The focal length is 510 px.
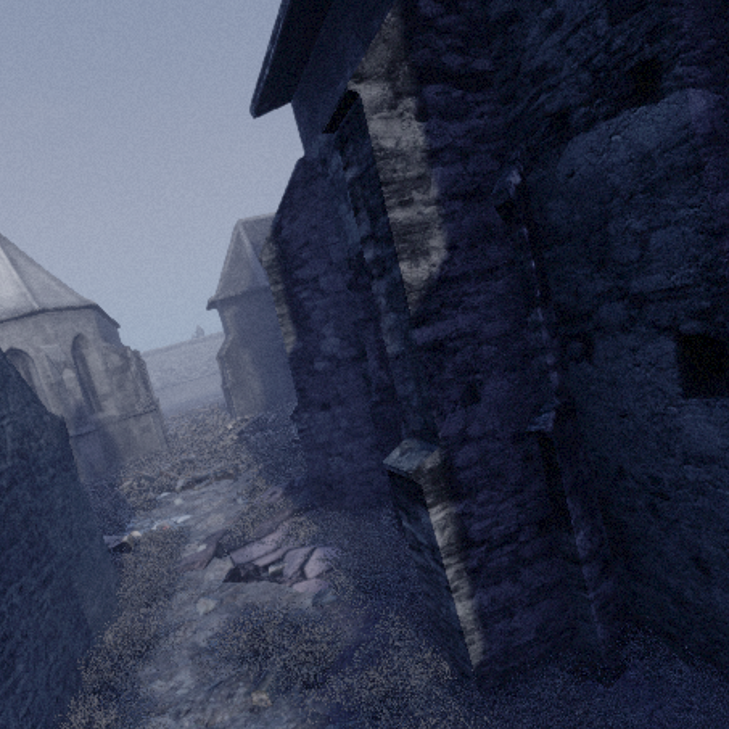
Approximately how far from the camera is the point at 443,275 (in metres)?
3.98

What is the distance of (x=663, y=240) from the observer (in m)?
3.26

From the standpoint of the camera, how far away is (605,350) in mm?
3886

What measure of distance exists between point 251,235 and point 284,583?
2679 centimetres

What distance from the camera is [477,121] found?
413cm

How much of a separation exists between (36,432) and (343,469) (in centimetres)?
470

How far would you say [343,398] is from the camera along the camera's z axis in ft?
28.5

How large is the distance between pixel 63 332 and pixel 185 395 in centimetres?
5658

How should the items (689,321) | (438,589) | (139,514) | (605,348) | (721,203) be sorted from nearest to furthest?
(721,203)
(689,321)
(605,348)
(438,589)
(139,514)

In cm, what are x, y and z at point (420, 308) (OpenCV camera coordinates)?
(41, -42, 391)

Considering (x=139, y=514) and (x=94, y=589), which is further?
(x=139, y=514)

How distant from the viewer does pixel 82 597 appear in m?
6.49

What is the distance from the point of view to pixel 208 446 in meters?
21.0

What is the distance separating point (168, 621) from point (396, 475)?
5.07 m

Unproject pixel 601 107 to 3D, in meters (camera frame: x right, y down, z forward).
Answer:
(1.49, -1.63, 3.42)

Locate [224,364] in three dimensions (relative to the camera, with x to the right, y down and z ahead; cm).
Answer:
(-826, 5, 2981)

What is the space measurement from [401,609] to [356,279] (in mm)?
4311

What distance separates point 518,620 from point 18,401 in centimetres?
637

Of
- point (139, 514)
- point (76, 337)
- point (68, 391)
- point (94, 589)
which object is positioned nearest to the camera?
point (94, 589)

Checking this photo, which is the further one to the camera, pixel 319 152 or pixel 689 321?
pixel 319 152

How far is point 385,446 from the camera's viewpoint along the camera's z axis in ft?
25.0

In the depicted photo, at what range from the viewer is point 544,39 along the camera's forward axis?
3678 millimetres

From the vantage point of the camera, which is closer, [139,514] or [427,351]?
[427,351]
